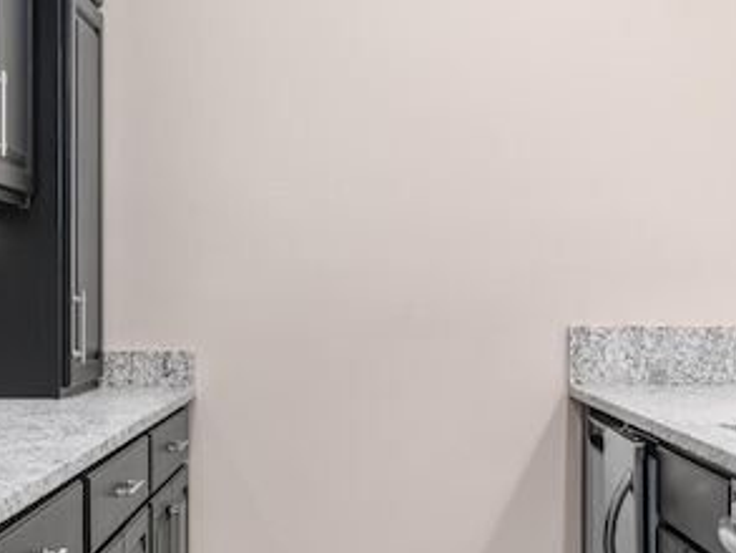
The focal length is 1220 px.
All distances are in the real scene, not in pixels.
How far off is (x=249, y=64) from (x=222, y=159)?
0.87ft

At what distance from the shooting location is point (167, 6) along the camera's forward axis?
10.8 feet

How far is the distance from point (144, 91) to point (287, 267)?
601 mm

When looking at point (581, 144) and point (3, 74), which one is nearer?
point (3, 74)

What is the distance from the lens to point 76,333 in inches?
115

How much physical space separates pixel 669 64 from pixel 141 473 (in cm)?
181

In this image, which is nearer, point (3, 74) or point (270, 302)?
point (3, 74)

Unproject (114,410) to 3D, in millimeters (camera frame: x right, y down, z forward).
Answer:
(-529, 281, 2549)

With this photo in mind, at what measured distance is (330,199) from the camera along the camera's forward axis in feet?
10.8

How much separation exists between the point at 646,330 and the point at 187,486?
1291 mm

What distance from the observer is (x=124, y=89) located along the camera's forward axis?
3.29 metres

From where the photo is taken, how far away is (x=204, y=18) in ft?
10.8

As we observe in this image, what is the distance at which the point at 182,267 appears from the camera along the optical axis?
129 inches

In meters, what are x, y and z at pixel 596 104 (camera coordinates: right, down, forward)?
(0.62, -0.46, 3.30)

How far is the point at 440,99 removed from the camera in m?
3.29

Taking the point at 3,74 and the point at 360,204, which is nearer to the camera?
the point at 3,74

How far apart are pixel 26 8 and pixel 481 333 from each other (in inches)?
55.2

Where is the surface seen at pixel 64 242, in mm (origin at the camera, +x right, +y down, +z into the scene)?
(-709, -78, 2873)

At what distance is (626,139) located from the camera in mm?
3300

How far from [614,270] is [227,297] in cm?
104

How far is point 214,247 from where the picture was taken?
3.28m
